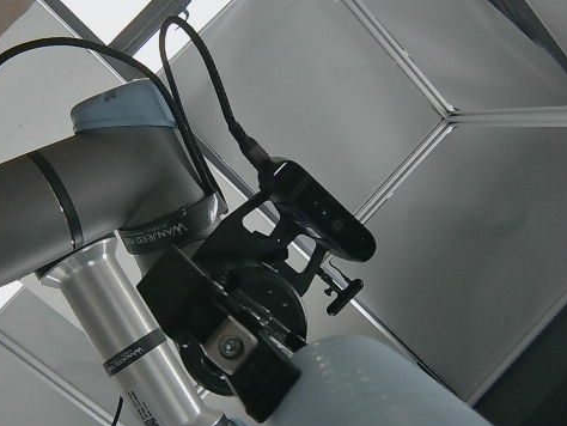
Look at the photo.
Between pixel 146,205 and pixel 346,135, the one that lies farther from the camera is pixel 346,135.
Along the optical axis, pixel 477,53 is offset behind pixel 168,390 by 2.33m.
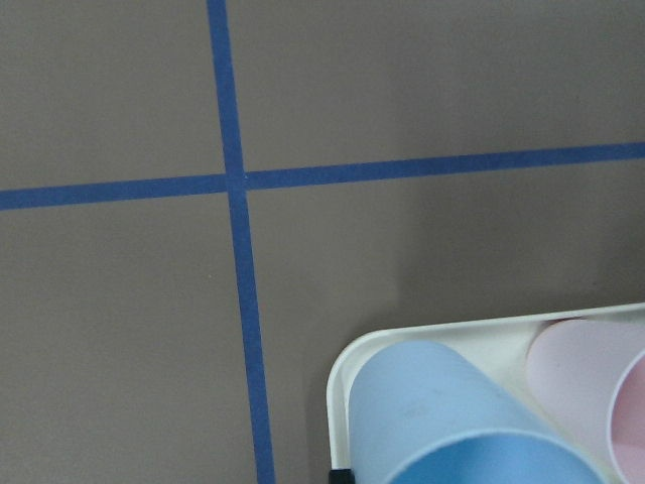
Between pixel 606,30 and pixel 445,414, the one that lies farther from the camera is pixel 606,30.
